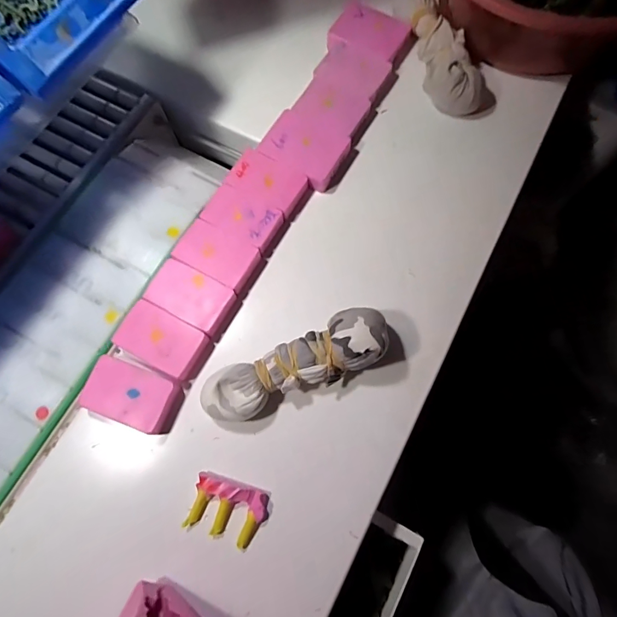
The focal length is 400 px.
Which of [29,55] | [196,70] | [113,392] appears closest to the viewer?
[29,55]

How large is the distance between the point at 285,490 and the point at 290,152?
1.008ft

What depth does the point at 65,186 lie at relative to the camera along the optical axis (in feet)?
1.346

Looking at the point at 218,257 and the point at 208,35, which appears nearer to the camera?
the point at 218,257

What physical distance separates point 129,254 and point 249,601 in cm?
30.6

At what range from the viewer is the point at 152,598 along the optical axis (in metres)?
0.283

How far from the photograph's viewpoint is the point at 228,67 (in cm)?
45.4

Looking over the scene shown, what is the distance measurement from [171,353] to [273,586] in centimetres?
19.8

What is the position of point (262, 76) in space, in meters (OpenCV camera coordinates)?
(-0.051, -0.259, 0.447)

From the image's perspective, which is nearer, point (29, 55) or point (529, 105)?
point (29, 55)

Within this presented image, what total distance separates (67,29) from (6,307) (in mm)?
239

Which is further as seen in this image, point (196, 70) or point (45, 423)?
point (196, 70)

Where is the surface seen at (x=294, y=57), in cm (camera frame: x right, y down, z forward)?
(-1.6, -28.4, 45.4)

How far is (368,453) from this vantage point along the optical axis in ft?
1.089

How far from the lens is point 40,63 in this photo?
0.273 meters

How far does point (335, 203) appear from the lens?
402 mm

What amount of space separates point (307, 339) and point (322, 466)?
105 mm

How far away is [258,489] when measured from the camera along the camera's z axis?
323 millimetres

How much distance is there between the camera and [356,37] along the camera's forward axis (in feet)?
1.428

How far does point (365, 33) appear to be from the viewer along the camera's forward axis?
1.436 ft

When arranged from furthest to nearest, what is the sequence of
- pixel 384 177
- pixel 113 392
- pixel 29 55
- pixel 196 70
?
pixel 196 70 > pixel 384 177 > pixel 113 392 > pixel 29 55

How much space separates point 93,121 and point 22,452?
33.6 cm

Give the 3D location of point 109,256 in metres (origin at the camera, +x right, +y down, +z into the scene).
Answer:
(-0.186, -0.049, 0.377)
